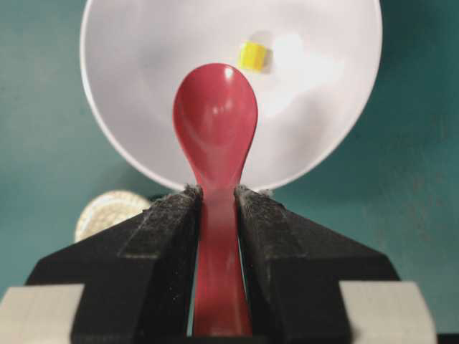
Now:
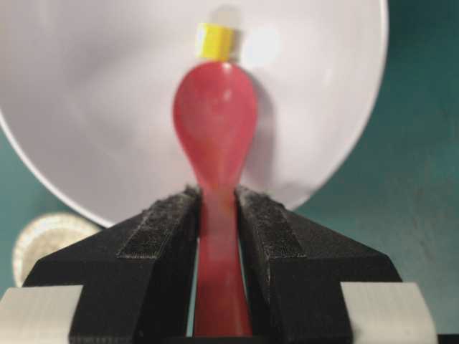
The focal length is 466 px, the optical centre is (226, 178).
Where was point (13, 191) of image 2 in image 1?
[79, 178]
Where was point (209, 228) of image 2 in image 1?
moved
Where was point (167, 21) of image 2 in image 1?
[214, 39]
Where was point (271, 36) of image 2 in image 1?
[294, 51]
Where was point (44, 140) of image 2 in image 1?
[118, 118]
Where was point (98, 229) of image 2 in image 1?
[149, 204]
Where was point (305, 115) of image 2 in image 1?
[321, 107]
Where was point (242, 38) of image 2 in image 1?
[271, 52]
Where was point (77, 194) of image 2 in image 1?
[141, 158]
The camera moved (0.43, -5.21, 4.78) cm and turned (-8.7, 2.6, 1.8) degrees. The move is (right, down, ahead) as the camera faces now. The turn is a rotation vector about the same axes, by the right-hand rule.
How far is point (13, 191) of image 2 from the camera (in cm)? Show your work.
In image 1: (79, 178)
Lens distortion: small
Corrected for the turn = (79, 178) rotated by (8.7, -2.6, -1.8) degrees = (53, 111)
Disparity in y = 111 - 191 = -80 px
Pixels from centre = 111 - 178 = -67 px
Depth = (focal length × move down - pixels from centre × move ahead) / disparity = (466 × (-5.21) - (-67) × 4.78) / (-80) = (-2427.86 - (-320.26)) / (-80) = -2107.6 / (-80) = 26.3 cm
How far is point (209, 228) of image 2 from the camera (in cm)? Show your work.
In image 1: it moved, so can't triangulate
Depth ≈ 13.7 cm
